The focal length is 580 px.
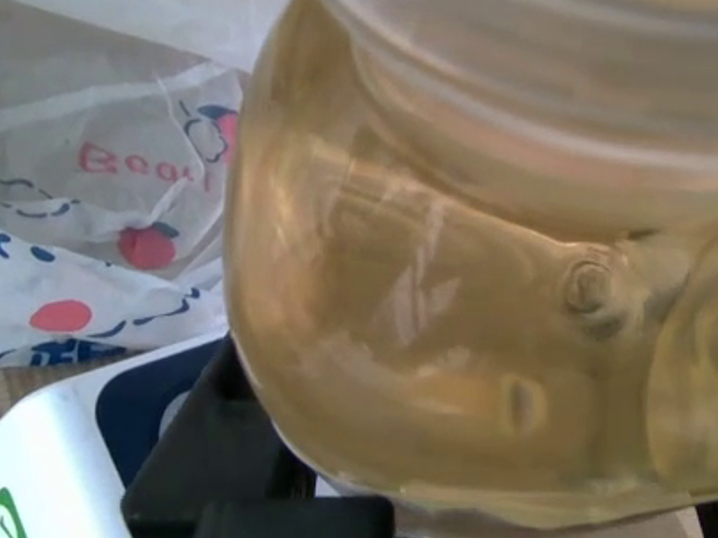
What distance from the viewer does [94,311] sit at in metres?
0.175

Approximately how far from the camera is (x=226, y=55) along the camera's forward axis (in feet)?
1.048

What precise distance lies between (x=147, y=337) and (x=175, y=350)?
26 millimetres

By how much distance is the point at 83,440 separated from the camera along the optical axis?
149 millimetres

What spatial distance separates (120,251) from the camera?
0.243 meters

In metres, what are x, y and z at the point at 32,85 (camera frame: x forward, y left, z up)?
(0.259, 0.137, 0.079)

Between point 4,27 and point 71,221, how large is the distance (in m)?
0.097

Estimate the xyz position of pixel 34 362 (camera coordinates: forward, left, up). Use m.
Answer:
(0.200, 0.104, -0.030)

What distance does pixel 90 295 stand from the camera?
17.3cm

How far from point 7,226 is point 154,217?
0.179 feet

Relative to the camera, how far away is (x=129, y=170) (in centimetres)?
26.8

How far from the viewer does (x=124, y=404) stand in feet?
0.506

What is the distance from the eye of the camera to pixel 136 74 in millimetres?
295

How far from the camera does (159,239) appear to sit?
258 mm

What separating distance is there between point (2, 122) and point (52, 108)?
22 mm

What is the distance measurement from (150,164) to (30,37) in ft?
0.235

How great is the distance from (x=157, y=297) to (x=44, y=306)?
30 mm

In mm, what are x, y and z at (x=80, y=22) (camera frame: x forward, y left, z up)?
(284, 130, 117)
